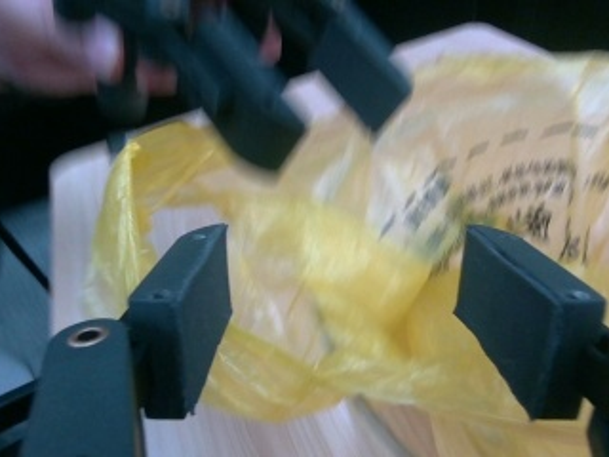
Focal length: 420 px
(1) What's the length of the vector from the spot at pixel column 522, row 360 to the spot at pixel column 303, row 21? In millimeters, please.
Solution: Roughly 135 millimeters
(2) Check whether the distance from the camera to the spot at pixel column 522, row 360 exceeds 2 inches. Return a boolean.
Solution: True
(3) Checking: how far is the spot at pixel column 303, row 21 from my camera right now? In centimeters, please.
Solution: Roughly 15.5 centimeters
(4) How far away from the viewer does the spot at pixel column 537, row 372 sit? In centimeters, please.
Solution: Roughly 7.3 centimeters
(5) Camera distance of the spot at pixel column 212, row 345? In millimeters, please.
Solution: Roughly 86 millimeters
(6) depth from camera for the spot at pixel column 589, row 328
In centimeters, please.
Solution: Roughly 6.8 centimeters
